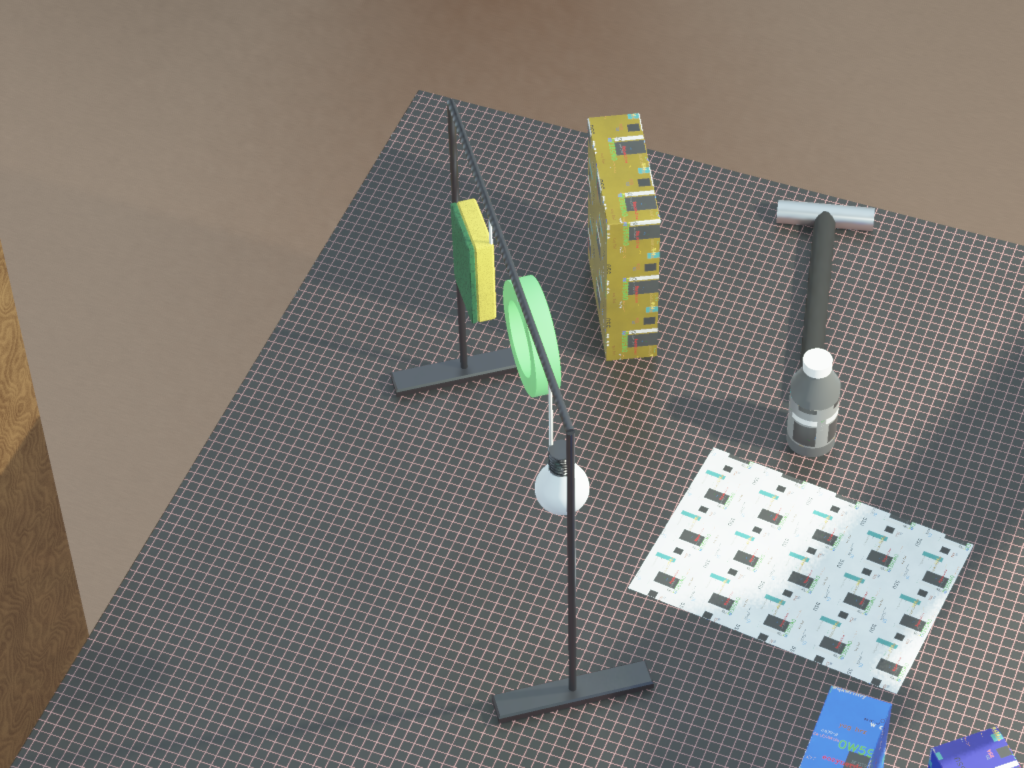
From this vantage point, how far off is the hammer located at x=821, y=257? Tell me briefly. About 3.21 m from the camera.
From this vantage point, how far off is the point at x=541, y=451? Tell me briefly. About 3.07 m from the camera.
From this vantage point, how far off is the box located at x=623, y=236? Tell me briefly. About 3.00 m from the camera.
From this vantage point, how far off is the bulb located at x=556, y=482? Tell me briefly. About 2.68 m from the camera.
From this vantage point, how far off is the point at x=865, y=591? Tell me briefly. About 2.93 m from the camera.
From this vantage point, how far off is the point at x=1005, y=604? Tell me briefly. About 2.92 m from the camera.
